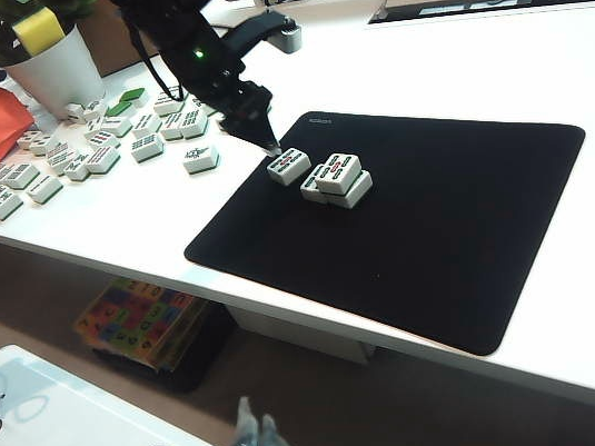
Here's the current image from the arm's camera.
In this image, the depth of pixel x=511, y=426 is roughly 103.8 centimetres.
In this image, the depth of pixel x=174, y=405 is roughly 135.7 centimetres.
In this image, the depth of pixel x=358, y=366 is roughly 125.8 centimetres.
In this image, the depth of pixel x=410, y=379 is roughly 118.6 centimetres.
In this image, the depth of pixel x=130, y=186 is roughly 75.0 centimetres.
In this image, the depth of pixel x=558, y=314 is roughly 38.7 centimetres.
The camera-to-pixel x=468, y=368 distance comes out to 39.6 centimetres.
